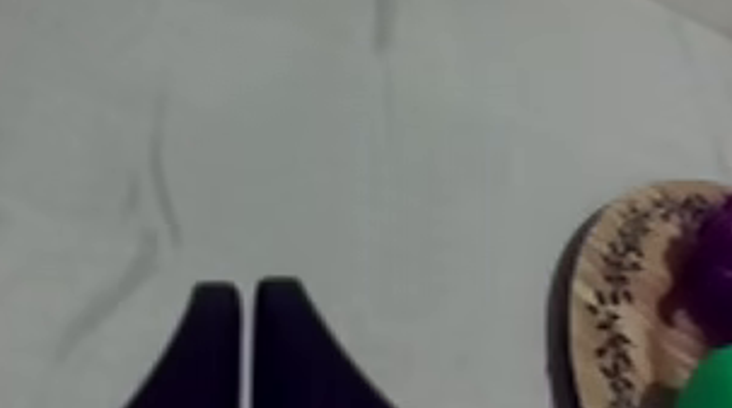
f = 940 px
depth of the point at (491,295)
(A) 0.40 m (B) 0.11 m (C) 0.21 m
A
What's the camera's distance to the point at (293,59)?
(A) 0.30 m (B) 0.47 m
B
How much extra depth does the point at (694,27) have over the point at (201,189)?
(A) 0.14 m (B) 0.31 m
B
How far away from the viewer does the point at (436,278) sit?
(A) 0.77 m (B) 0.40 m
B
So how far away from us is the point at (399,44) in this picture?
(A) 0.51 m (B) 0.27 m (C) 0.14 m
A
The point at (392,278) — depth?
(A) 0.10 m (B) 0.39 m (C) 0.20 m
B
